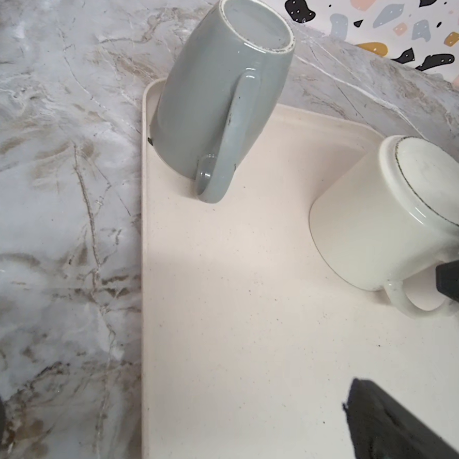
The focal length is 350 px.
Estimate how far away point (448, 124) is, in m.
0.455
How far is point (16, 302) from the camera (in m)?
0.188
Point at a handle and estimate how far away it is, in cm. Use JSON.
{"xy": [216, 167], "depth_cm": 21.4}
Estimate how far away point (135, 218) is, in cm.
23.6
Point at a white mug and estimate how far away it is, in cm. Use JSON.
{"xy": [396, 219], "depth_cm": 21.4}
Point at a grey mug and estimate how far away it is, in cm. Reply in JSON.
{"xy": [223, 85], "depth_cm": 20.8}
